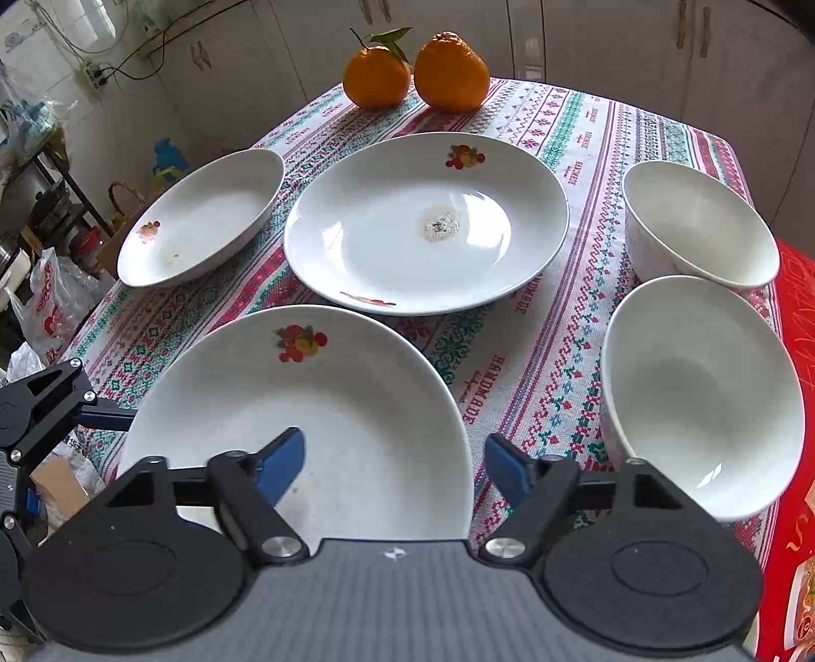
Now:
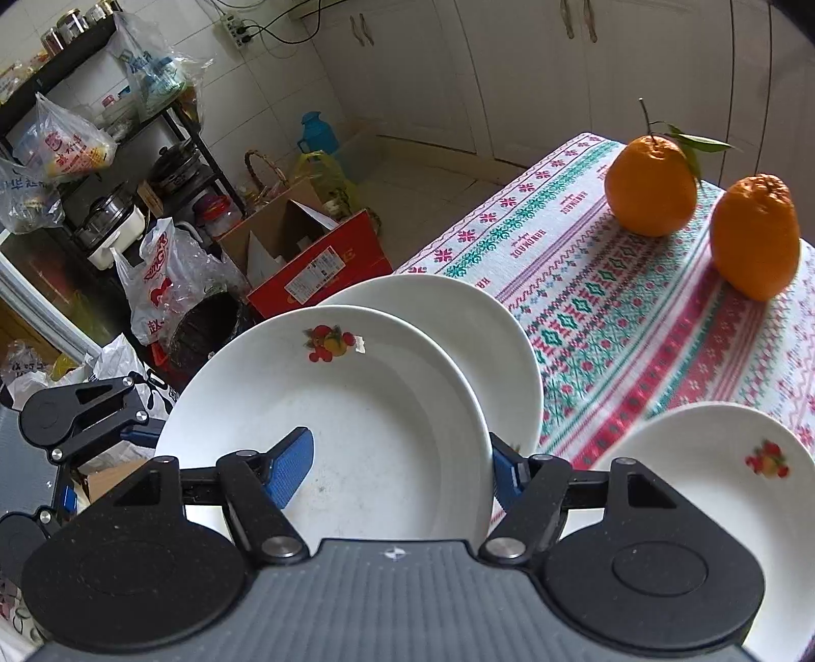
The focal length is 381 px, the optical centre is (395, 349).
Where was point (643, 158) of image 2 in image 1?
[359, 59]
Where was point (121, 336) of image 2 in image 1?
[25, 343]
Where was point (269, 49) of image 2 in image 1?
[121, 88]
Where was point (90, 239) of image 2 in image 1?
out of view
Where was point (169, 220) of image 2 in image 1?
[52, 250]
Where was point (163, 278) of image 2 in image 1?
[52, 306]
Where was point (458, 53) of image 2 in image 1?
[281, 59]
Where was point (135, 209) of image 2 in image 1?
[21, 251]
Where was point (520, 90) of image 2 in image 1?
[335, 78]
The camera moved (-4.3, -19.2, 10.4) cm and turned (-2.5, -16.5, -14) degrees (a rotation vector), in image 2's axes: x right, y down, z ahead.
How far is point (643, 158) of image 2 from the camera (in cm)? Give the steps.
In image 1: (359, 59)
Lens distortion: too large to triangulate
Depth ≈ 20.1 cm
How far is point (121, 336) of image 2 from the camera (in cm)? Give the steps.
In image 1: (25, 343)
Lens distortion: too large to triangulate
Depth ≈ 63.6 cm
